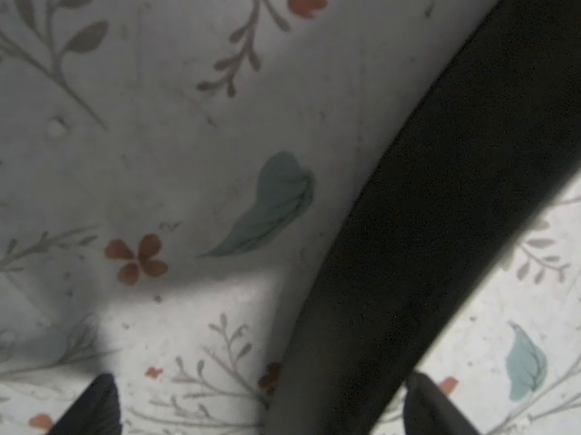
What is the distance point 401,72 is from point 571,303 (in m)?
0.080

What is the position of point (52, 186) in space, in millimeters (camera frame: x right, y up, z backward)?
(-44, 6, -76)

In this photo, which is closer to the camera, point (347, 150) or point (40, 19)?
point (40, 19)

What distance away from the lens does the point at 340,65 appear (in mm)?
74

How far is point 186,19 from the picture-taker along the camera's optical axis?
6.5 centimetres

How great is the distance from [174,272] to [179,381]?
32 mm

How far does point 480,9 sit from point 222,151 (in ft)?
0.170

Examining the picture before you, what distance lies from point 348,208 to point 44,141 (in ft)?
0.196

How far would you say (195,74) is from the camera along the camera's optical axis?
70 mm

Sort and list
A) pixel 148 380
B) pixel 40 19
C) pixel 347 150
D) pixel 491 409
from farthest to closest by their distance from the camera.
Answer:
pixel 491 409, pixel 148 380, pixel 347 150, pixel 40 19

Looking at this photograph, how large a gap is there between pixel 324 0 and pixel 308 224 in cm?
4.2

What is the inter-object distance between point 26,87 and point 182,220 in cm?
3.6

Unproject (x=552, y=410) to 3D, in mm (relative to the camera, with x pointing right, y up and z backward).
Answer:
(78, -53, -144)

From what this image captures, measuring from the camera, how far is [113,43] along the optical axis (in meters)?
0.065

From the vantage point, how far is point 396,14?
0.071m

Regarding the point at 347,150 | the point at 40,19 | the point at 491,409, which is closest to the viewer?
the point at 40,19

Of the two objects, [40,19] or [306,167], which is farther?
[306,167]

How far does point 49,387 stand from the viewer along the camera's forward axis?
0.103 metres

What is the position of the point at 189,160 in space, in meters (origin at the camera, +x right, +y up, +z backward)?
(-0.019, 0.010, -0.078)

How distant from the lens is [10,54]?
6.3cm

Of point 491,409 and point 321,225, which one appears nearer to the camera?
point 321,225

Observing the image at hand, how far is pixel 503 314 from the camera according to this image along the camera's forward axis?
0.117m

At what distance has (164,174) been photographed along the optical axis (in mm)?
79
